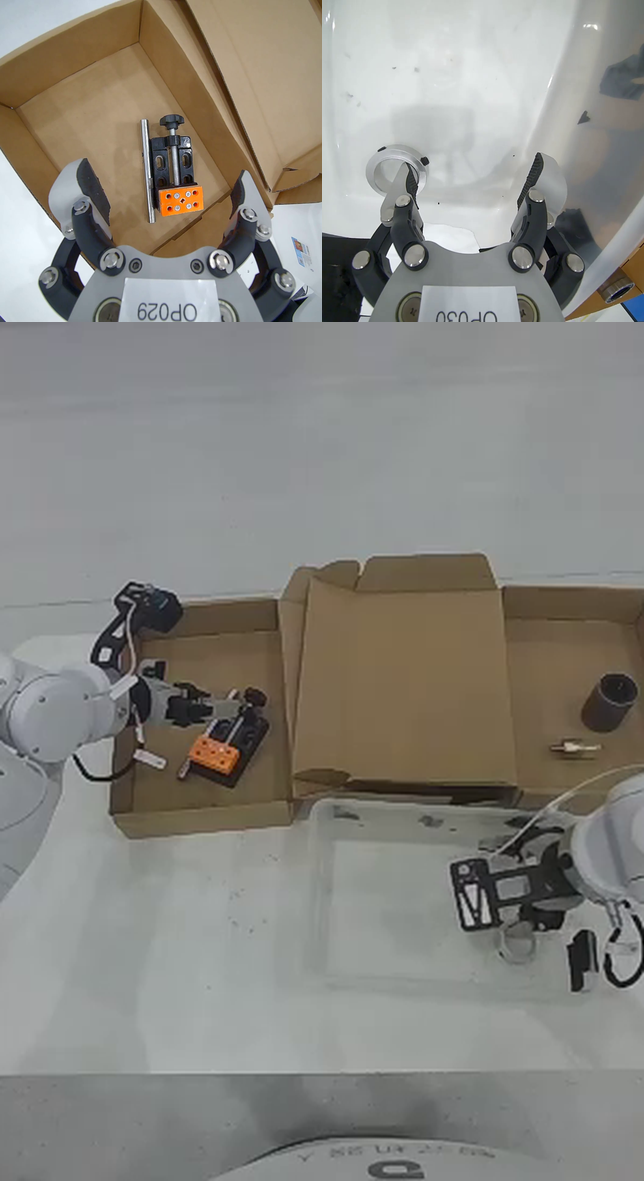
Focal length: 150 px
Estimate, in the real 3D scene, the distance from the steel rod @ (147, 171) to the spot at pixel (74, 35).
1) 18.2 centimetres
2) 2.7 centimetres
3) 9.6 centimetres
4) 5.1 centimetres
1) 18.2 centimetres
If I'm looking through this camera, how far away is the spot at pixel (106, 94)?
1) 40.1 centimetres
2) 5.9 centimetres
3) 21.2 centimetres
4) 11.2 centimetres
3) 21.2 centimetres
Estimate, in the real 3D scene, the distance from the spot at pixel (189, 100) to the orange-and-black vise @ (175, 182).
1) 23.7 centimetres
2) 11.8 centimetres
2) 11.8 centimetres
